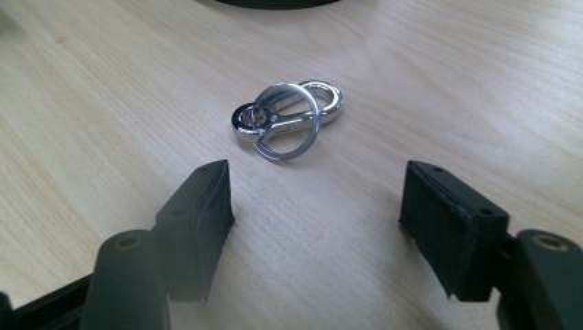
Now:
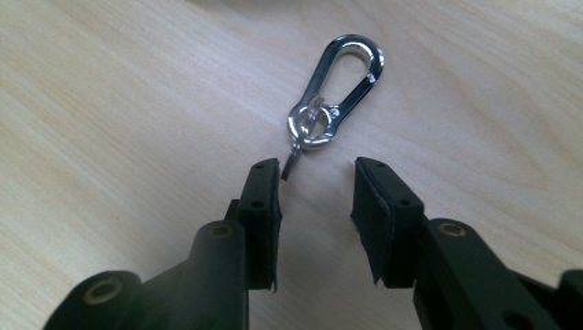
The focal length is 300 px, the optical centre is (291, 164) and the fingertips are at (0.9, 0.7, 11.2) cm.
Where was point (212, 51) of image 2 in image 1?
[235, 41]
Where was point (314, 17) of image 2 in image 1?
[312, 29]
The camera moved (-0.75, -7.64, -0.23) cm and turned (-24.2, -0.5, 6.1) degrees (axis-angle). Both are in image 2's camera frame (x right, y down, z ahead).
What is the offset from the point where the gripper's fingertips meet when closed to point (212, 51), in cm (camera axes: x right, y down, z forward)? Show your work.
Same point in image 1: (235, 41)
Lens distortion: small
Corrected for the turn = (235, 41) rotated by (24.2, 0.5, -6.1) degrees = (194, -141)
Disparity in y = -141 - 51 = -192 px
Pixels from centre = -141 - 164 = -305 px
Depth = (focal length * move down - pixels from centre * move ahead) / disparity = (300 * (-7.64) - (-305) * (-0.23)) / (-192) = (-2292 - 70.15) / (-192) = -2362.15 / (-192) = 12.3 cm
Right of the camera = (x - centre x) * depth / focal length = (212 - 291) * 12.3 / 300 = -3.2 cm
Down from the camera = (y - centre y) * depth / focal length = (51 - 164) * 12.3 / 300 = -4.6 cm
From the fingertips = (right, down, depth) - fingertips = (-3.2, -4.6, 12.3) - (0.9, 0.7, 11.2) = (-4.1, -5.3, 1.1) cm
Between the fingers? no
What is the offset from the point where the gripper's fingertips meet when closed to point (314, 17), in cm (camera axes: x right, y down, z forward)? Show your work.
Same point in image 1: (312, 29)
Lens distortion: small
Corrected for the turn = (312, 29) rotated by (24.2, 0.5, -6.1) degrees = (295, -177)
Disparity in y = -177 - 17 = -194 px
Pixels from centre = -177 - 164 = -341 px
Depth = (focal length * move down - pixels from centre * move ahead) / disparity = (300 * (-7.64) - (-341) * (-0.23)) / (-194) = (-2292 - 78.43) / (-194) = -2370.43 / (-194) = 12.2 cm
Right of the camera = (x - centre x) * depth / focal length = (314 - 291) * 12.2 / 300 = 0.9 cm
Down from the camera = (y - centre y) * depth / focal length = (17 - 164) * 12.2 / 300 = -6.0 cm
From the fingertips = (right, down, depth) - fingertips = (0.9, -6.0, 12.2) - (0.9, 0.7, 11.2) = (0.0, -6.7, 1.0) cm
Between the fingers? no
